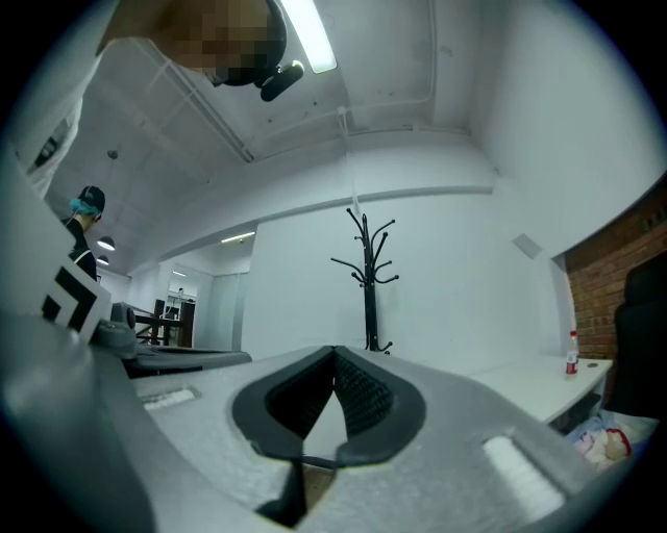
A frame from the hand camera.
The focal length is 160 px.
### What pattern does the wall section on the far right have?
Rows of reddish-brown bricks

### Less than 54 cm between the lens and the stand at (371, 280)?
No

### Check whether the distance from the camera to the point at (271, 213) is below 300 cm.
Yes

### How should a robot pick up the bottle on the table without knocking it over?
Grip it gently around its middle, keeping it upright.

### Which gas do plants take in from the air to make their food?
Carbon dioxide

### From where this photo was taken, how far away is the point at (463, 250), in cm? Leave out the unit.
99.0

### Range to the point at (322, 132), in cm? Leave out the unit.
182.3

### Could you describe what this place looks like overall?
It's an indoor room with white walls, a white ceiling and a bright strip light, seen through a fisheye lens. A black coat rack stands near the middle, with a white table and a brick section on the right. Two people are partly in view on the left and at the top, and the gripper's dark jaws fill the foreground.

